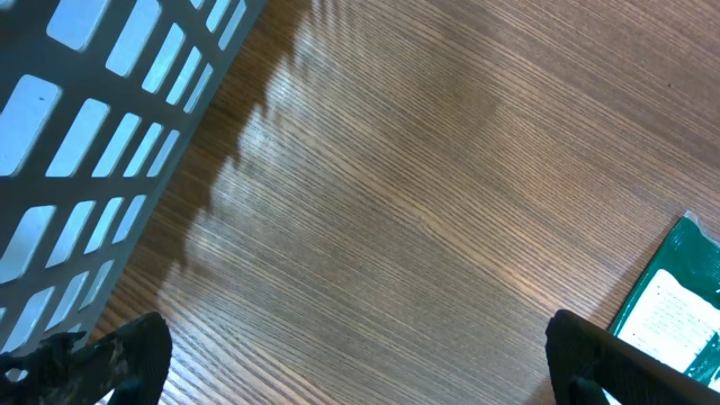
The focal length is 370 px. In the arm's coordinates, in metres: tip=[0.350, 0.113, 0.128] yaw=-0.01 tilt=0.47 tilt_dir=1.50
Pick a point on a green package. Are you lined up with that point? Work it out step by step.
Green package: pixel (666, 322)
Spot straight below the gripper: (352, 258)
Error right in the picture ≈ 0.204 m
Error up in the picture ≈ -0.040 m
Picture right, in the arm's axes = (cos(yaw), sin(yaw)) = (cos(-0.01), sin(-0.01)) = (1.000, -0.010)
Picture up, in the arm's axes = (-sin(yaw), cos(yaw)) = (0.010, 1.000)
Move = error right · picture right + error up · picture up = 0.204 · (1.000, -0.010) + (-0.040) · (0.010, 1.000) = (0.204, -0.042) m
Goal = tip + move = (0.350, 0.113) + (0.204, -0.042) = (0.554, 0.071) m
Length of the move = √(0.204² + (-0.042)²) = 0.208 m
Lined up (within 0.02 m)? 0.208 ≥ 0.02, so no
